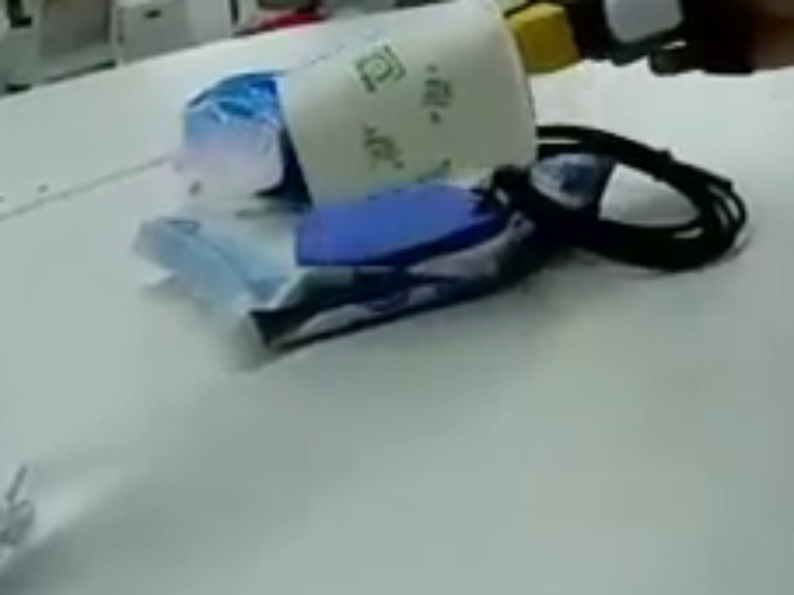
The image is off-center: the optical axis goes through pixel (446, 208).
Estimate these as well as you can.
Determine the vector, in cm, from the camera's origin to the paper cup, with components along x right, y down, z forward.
(0.6, -4.9, 25.3)
